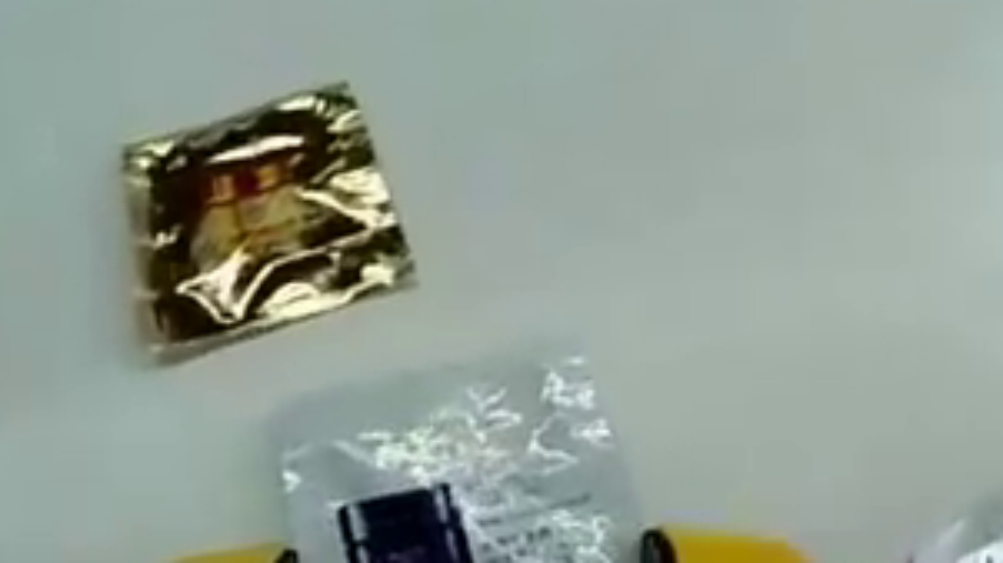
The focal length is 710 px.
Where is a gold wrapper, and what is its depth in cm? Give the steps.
Location: (268, 224)
Opposite edges: (138, 256), (386, 179)
Size in the image = sqrt((386 - 138)^2 + (256 - 179)^2) = 260 px
True size ≈ 6.3 cm
Distance from the camera = focal length * true size / size in the image = 710 * 6.3 / 260 = 17.2 cm
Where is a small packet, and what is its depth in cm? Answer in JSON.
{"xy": [458, 501], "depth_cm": 12.7}
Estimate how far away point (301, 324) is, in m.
0.148
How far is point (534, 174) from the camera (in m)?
0.167
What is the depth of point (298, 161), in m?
0.171
